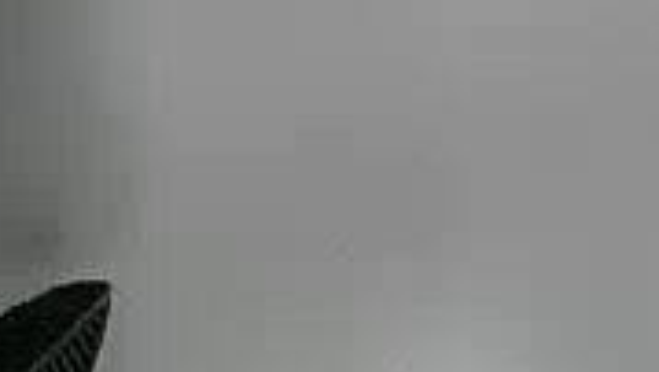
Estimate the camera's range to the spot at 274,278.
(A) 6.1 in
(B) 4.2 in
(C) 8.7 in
C
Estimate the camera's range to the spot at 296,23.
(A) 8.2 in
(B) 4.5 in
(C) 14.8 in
A
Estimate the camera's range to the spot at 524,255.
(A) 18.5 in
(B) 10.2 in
B
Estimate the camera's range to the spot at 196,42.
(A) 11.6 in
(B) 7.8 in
B
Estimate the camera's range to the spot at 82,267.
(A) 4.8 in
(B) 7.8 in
B
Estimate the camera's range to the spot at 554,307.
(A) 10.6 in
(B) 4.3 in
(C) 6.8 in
A
